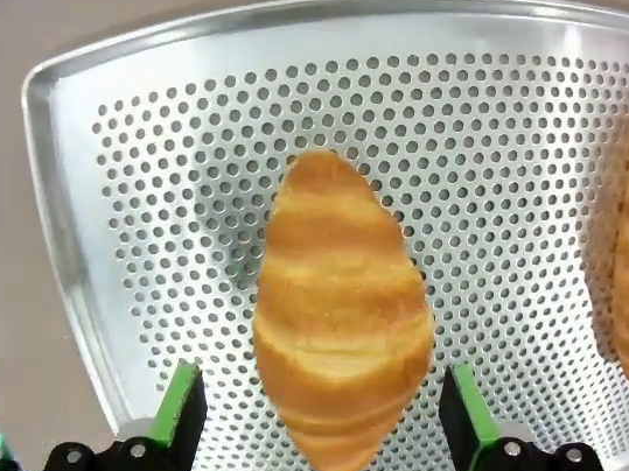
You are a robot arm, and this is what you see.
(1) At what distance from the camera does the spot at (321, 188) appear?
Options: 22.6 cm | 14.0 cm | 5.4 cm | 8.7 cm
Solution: 14.0 cm
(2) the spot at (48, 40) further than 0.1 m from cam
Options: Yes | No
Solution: Yes
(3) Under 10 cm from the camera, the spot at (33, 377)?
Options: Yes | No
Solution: No
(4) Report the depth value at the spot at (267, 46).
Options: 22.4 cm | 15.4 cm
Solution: 15.4 cm
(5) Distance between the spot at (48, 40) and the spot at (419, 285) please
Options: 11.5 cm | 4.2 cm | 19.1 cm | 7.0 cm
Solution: 19.1 cm
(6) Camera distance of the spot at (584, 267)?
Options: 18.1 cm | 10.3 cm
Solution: 18.1 cm
